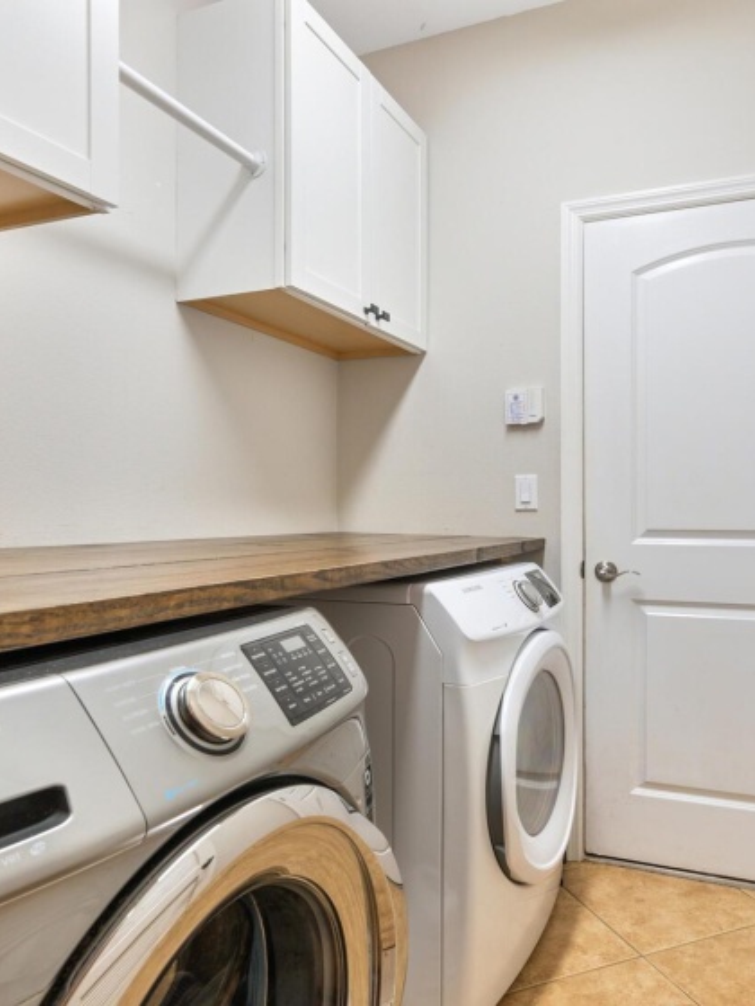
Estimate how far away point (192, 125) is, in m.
1.573
